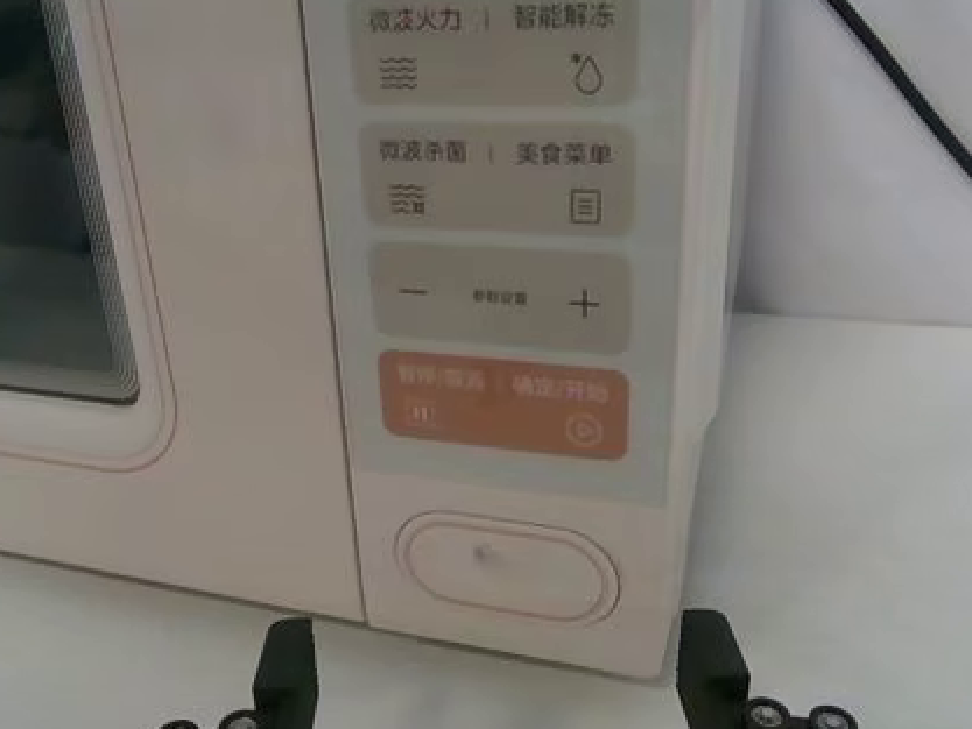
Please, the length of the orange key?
Approximately 5.7 centimeters.
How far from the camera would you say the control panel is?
Approximately 18.7 centimeters.
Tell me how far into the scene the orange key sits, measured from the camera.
Approximately 20.7 centimeters.
